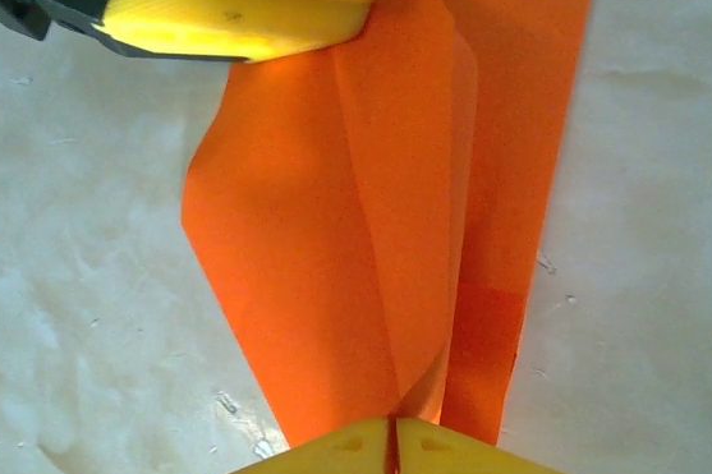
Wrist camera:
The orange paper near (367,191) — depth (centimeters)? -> 12.4 centimeters
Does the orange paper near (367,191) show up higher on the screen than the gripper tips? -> yes
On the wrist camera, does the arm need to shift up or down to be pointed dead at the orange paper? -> up
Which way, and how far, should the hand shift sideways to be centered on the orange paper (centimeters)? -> left by 0.6 centimeters
